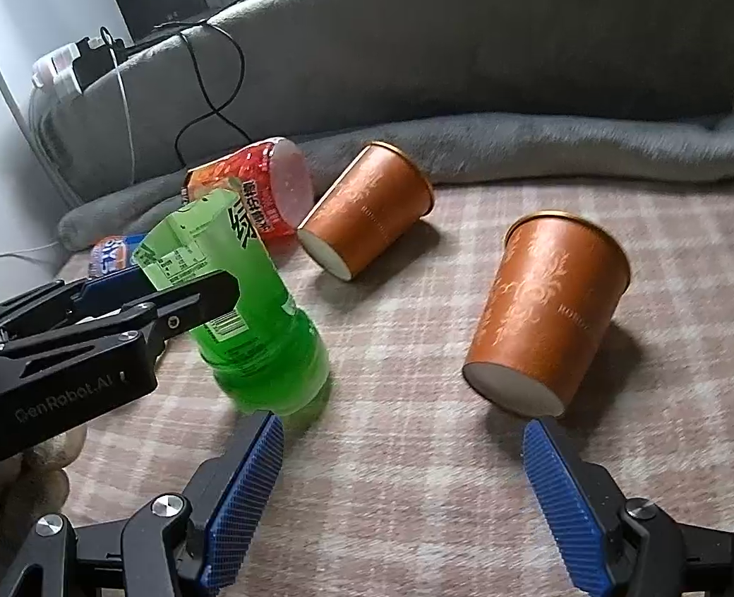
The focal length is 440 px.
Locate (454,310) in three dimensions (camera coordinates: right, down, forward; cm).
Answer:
(5.5, 0.7, 26.9)

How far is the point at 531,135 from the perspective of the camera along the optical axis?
0.312 metres

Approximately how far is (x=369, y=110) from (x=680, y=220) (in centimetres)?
28.7

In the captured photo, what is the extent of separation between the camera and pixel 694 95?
0.914 ft

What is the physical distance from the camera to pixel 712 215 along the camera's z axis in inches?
9.92

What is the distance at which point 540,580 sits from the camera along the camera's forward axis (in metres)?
0.145

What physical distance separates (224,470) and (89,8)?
34.40 inches

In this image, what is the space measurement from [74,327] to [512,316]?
175 mm

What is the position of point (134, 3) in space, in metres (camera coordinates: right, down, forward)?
(-0.544, -0.668, 0.718)

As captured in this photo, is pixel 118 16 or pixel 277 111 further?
pixel 118 16

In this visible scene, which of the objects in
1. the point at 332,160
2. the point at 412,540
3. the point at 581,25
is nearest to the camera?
the point at 412,540

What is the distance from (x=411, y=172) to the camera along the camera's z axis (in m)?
0.294

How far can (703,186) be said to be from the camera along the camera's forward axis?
0.274m

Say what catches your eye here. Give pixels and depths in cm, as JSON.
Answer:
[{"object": "orange paper cup", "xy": [545, 315], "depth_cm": 17.5}]

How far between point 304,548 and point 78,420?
12.9cm

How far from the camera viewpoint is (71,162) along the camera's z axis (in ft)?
1.640

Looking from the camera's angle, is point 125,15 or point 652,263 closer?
point 652,263

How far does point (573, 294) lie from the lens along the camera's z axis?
0.178 metres
